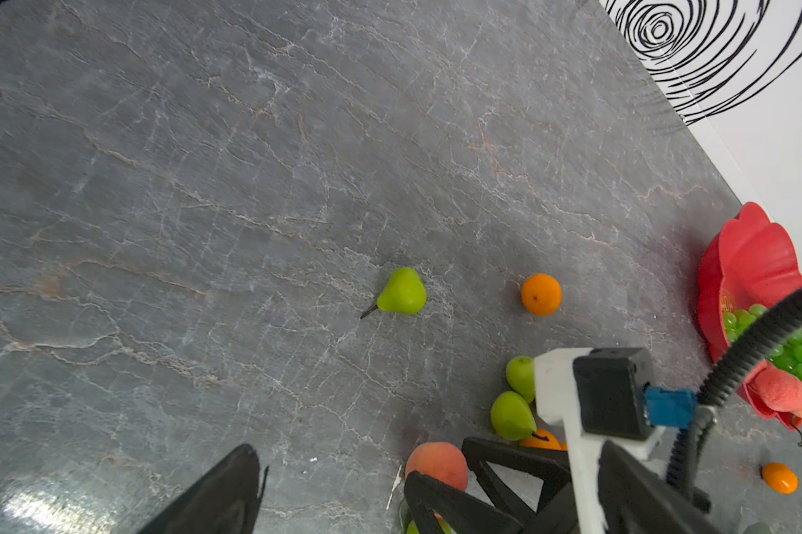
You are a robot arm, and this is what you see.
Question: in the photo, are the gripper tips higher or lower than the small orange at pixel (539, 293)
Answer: lower

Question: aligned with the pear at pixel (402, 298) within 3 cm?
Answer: no

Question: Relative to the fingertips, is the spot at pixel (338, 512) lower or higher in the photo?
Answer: lower

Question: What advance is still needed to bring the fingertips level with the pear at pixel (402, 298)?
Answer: 14.2 cm

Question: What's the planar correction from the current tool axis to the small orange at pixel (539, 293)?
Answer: right: 9.4 cm and down: 7.6 cm

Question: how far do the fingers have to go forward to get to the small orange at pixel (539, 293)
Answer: 19.3 cm

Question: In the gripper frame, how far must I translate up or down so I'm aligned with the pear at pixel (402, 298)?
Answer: down: 4.6 cm

